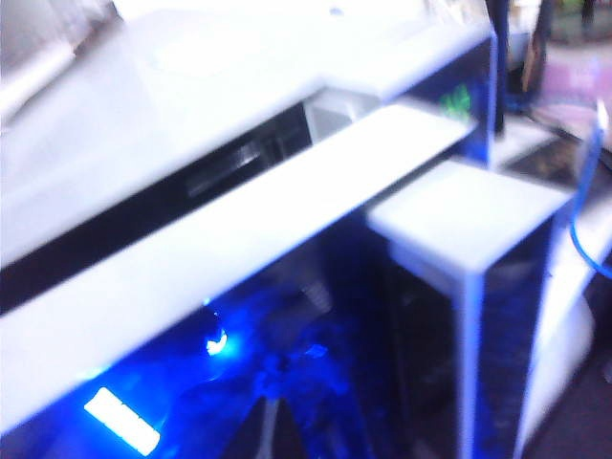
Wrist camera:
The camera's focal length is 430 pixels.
The distance between the lens and the surface at <98, 322> is 9.7 centimeters.
From where the picture was taken, the surface at <404, 48> is about 18.4 centimeters away.
From the surface at <575, 411> to the surface at <98, 322> it is 61.9 centimeters.
The distance from the camera to the surface at <139, 127> is 17.2 centimeters.
The range from the camera to the surface at <48, 219> is 13.0 centimeters.
From the viewpoint, the surface at <538, 432> is farther than the surface at <272, 251> by approximately 43.3 centimeters.
The surface at <575, 411> lies at roughly 54.4 centimeters from the camera.
